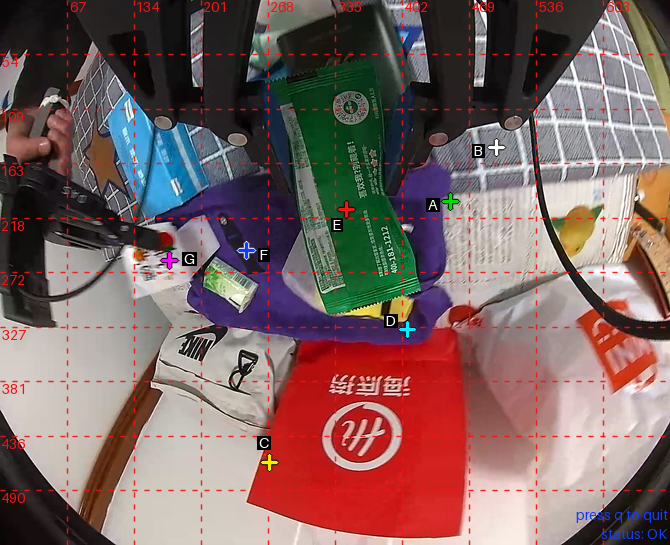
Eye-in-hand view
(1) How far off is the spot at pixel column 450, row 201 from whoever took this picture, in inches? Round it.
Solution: It's about 9 inches away.
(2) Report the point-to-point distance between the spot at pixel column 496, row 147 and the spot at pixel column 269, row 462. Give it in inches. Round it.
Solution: It's about 15 inches.
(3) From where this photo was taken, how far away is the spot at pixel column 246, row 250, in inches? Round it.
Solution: The spot at pixel column 246, row 250 sits about 12 inches away.
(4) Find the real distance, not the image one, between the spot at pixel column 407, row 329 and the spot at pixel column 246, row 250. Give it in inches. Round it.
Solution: Around 9 inches, point to point.
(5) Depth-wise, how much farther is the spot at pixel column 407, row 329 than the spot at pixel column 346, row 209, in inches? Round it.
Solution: It's 7 inches deeper.
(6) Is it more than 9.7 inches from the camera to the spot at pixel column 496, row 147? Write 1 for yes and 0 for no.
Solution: 0
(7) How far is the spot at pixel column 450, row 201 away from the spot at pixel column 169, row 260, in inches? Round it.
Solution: That's roughly 11 inches.
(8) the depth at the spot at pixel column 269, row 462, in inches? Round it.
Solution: Roughly 8 inches.
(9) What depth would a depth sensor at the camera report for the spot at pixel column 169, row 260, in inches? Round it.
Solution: It's roughly 8 inches from the lens.
